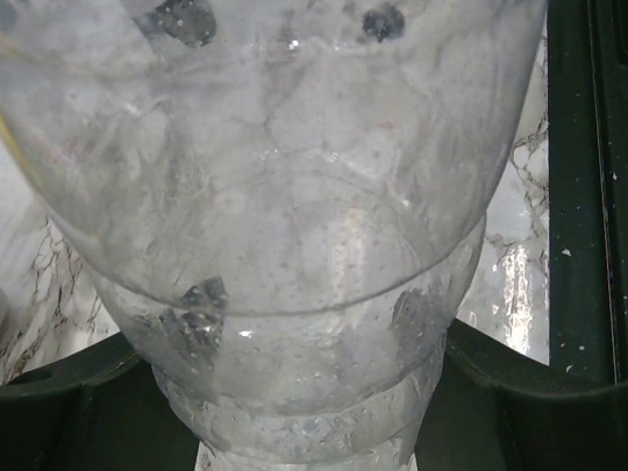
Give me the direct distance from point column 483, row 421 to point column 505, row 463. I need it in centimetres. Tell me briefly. The 3D distance between point column 483, row 421 and point column 505, row 463 comes to 0.8 cm.
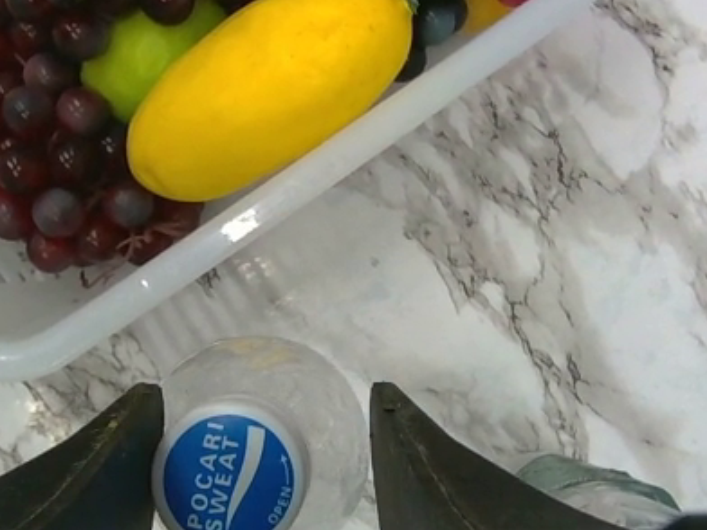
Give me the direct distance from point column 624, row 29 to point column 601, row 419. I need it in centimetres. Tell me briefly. The 3D distance between point column 624, row 29 and point column 601, row 419 comes to 19.5 cm.
